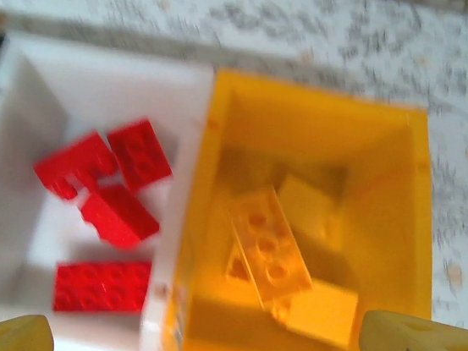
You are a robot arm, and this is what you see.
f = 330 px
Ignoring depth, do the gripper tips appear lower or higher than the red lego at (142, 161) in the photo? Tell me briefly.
The gripper tips are lower in the photo.
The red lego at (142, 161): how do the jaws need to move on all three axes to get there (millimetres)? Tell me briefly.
Approximately 41 mm left, 2 mm up and 148 mm forward.
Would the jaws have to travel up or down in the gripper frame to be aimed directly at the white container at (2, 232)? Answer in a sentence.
To aim directly at the white container at (2, 232), the end effector must shift, in its own frame, down.
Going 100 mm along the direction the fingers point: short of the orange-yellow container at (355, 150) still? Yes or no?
Yes
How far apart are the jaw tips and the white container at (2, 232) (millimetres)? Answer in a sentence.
It's 163 mm.
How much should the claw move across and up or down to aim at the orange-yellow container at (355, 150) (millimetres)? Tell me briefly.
Just 101 mm right and 11 mm up.
